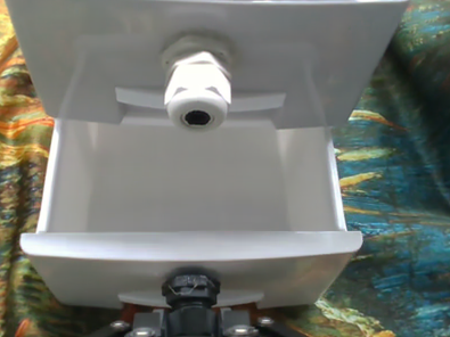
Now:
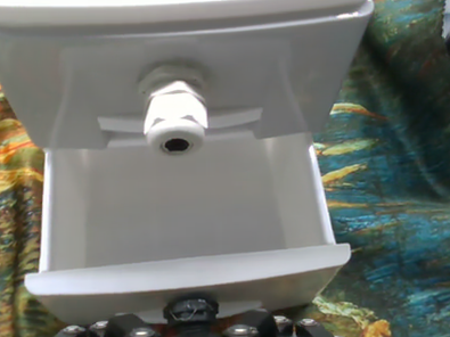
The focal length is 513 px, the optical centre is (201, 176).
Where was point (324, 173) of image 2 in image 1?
[337, 178]
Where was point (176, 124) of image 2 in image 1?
[199, 95]
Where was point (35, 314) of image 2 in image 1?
[30, 291]
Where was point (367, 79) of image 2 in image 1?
[388, 88]
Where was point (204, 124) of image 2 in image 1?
[227, 99]
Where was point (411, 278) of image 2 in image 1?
[421, 290]
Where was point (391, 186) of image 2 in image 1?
[405, 197]
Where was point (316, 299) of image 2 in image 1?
[320, 303]
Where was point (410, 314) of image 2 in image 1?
[417, 327]
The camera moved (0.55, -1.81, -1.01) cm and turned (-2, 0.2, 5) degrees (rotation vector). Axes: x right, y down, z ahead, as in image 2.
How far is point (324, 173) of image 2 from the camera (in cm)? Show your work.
Match in image 1: (337, 178)
Lens distortion: small
Corrected for the turn = (337, 178) rotated by (2, -0.2, -5) degrees = (334, 148)
Shift in y = 148 − 173 = -25 px
Pixels from centre = 148 − 176 = -28 px
Depth = (focal length × move down − pixels from centre × move ahead) / shift = (513 × (-1.81) − (-28) × (-1.01)) / (-25) = (-928.53 − 28.28) / (-25) = -956.81 / (-25) = 38.3 cm
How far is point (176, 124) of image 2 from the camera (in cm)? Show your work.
Match in image 1: (199, 95)
Lens distortion: small
Corrected for the turn = (199, 95) rotated by (2, -0.2, -5) degrees = (189, 77)
Shift in y = 77 − 124 = -47 px
Pixels from centre = 77 − 176 = -99 px
Depth = (focal length × move down − pixels from centre × move ahead) / shift = (513 × (-1.81) − (-99) × (-1.01)) / (-47) = (-928.53 − 99.99) / (-47) = -1028.52 / (-47) = 21.9 cm
